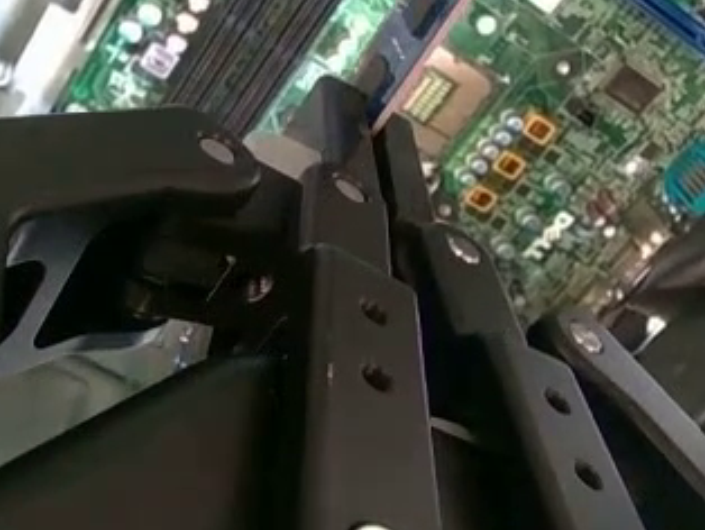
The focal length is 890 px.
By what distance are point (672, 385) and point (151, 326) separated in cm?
24.1

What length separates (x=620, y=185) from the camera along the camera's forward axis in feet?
1.237

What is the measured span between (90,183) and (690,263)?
0.278 m

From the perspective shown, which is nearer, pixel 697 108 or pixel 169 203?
pixel 169 203

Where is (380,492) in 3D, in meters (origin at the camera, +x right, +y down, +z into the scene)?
(0.002, 0.018, 0.072)

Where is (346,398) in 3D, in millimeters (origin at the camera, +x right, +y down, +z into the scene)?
(-1, 12, 80)

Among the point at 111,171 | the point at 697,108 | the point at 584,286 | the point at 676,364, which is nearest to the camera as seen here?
the point at 111,171

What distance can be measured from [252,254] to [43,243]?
0.097 ft

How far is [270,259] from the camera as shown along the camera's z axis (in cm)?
11.0

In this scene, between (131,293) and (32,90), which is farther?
(32,90)

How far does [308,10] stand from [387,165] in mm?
190

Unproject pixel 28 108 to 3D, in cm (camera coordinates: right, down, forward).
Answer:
(-12.7, -6.1, 33.6)

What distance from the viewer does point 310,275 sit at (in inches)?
3.79

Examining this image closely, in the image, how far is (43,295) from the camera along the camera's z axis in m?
0.093

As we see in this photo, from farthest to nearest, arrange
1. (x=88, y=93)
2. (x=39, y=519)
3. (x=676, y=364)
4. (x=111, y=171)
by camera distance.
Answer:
(x=88, y=93) > (x=676, y=364) > (x=111, y=171) > (x=39, y=519)

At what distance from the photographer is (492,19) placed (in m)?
0.328

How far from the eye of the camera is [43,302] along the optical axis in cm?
9.4

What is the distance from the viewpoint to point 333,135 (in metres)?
0.144

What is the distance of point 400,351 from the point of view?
9.1 cm

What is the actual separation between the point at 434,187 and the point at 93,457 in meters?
0.301

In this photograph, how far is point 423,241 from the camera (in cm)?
12.7

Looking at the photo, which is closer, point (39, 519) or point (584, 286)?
point (39, 519)

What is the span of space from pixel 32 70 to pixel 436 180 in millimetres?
165
